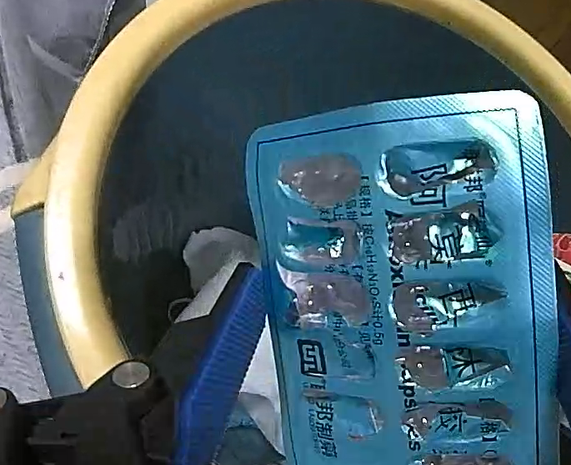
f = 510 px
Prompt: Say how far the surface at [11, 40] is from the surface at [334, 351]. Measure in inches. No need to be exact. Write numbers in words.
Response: eight inches

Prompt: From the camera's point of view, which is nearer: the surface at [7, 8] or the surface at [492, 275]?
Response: the surface at [492, 275]

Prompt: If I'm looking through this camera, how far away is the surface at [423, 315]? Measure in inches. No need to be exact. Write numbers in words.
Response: four inches

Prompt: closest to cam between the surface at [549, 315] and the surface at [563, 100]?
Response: the surface at [549, 315]

